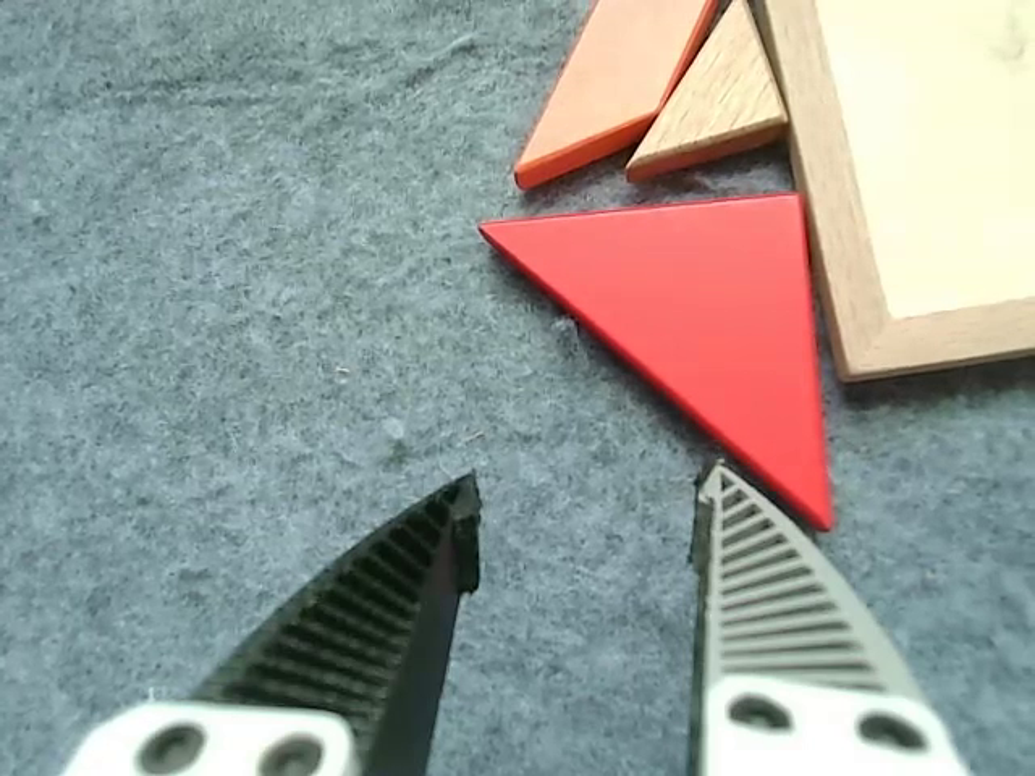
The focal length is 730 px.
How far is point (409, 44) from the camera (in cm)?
18.4
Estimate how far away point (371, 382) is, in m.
0.169
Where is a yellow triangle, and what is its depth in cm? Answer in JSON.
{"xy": [723, 109], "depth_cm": 15.4}
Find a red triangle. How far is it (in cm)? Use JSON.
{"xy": [696, 290], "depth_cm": 14.8}
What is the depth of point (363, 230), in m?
0.178
